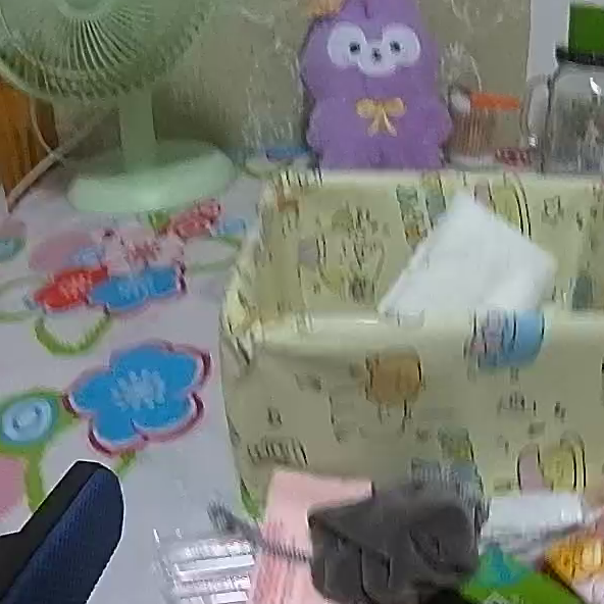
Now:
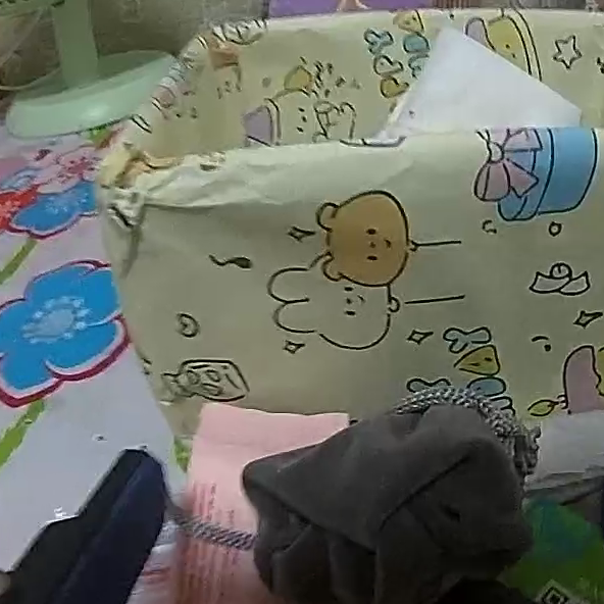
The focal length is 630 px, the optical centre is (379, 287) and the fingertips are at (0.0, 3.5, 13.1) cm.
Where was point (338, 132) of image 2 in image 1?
[369, 265]
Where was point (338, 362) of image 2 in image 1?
[368, 448]
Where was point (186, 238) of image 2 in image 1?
[282, 368]
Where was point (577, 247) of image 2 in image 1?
[529, 386]
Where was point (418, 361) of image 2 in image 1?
[420, 451]
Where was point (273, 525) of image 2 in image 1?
[327, 545]
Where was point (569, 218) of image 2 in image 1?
[525, 369]
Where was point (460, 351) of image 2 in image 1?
[448, 446]
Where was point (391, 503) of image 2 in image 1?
[402, 534]
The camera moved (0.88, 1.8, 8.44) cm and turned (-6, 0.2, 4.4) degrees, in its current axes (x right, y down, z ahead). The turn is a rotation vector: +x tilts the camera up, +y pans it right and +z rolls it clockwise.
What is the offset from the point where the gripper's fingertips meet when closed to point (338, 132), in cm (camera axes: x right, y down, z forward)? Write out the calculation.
Same point in image 1: (369, 265)
Lens distortion: small
Corrected for the turn = (369, 265) rotated by (6, -0.2, -4.4) degrees = (362, 199)
Shift in y = 199 − 132 = 67 px
Pixels from centre = 199 − 287 = -88 px
Depth = (focal length × move down − pixels from centre × move ahead) ÷ shift = (630 × 1.8 − (-88) × 8.44) ÷ 67 = (1134 − (-742.72)) ÷ 67 = 1876.72 ÷ 67 = 28.0 cm
Right of the camera ≈ -1.9 cm
Down from the camera ≈ -7.1 cm
Offset = (right, down, depth) − fingertips = (-1.9, -7.1, 28.0) − (0.0, 3.5, 13.1) = (-1.9, -10.6, 14.9) cm
Between the fingers? no
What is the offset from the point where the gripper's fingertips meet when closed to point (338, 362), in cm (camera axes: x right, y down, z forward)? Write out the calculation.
Same point in image 1: (368, 448)
Lens distortion: small
Corrected for the turn = (368, 448) rotated by (6, -0.2, -4.4) degrees = (376, 380)
Shift in x = 376 − 338 = 38 px
Pixels from centre = 376 − 379 = -3 px
Depth = (focal length × move right − pixels from centre × move ahead) ÷ shift = (630 × 0.88 − (-3) × 8.44) ÷ 38 = (554.4 − (-25.32)) ÷ 38 = 579.72 ÷ 38 = 15.3 cm
Right of the camera = (x − centre x) × depth ÷ focal length = (338 − 379) × 15.3 ÷ 630 = -1.0 cm
Down from the camera = (y − centre y) × depth ÷ focal length = (362 − 287) × 15.3 ÷ 630 = 1.8 cm
Offset = (right, down, depth) − fingertips = (-1.0, 1.8, 15.3) − (0.0, 3.5, 13.1) = (-1.0, -1.7, 2.2) cm
Between the fingers? no
